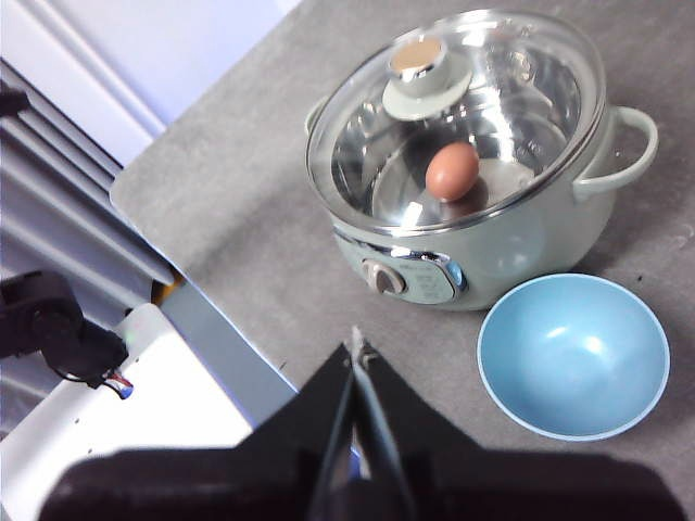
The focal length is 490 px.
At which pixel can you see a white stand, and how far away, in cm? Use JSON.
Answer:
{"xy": [119, 405], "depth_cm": 54.1}

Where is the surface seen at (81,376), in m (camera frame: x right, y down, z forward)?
(-0.305, 0.131, 0.548)

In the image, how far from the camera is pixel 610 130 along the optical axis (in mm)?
337

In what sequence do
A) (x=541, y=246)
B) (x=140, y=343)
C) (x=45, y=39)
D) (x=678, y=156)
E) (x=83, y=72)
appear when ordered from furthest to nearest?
(x=83, y=72) → (x=45, y=39) → (x=140, y=343) → (x=678, y=156) → (x=541, y=246)

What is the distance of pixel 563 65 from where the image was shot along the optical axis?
383 millimetres

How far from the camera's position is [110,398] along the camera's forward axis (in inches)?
21.72

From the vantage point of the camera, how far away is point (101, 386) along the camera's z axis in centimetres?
56.5

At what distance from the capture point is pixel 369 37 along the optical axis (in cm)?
75.6

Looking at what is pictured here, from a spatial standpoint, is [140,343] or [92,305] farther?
[92,305]

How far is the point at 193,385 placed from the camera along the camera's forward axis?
52.0cm

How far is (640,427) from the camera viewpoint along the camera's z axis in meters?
0.339

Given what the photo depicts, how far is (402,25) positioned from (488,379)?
1.922 ft

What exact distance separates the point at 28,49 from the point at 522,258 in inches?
55.03

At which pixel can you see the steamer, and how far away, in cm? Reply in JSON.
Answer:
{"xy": [494, 256], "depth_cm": 35.1}

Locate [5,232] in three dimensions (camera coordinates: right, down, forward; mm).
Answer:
(-964, -72, 1352)

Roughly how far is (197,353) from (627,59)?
56.8cm

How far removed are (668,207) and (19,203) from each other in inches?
60.12

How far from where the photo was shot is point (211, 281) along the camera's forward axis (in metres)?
0.598

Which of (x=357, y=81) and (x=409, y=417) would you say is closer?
(x=409, y=417)
